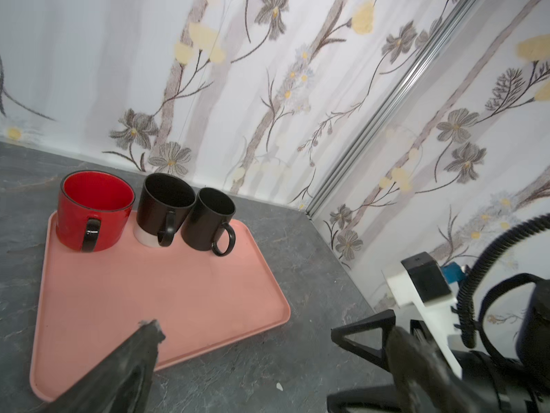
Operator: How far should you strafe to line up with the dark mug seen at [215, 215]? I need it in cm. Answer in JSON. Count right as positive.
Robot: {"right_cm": -10.3}
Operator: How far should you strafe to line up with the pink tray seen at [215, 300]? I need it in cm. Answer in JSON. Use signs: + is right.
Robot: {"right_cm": -9.8}
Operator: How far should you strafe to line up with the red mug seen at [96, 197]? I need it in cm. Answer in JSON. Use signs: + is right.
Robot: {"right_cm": -28.0}
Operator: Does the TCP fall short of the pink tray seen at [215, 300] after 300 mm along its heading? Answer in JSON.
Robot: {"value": false}
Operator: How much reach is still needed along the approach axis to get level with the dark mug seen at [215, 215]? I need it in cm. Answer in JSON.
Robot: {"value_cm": 32.0}
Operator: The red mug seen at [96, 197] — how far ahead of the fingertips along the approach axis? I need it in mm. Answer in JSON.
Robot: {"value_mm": 278}
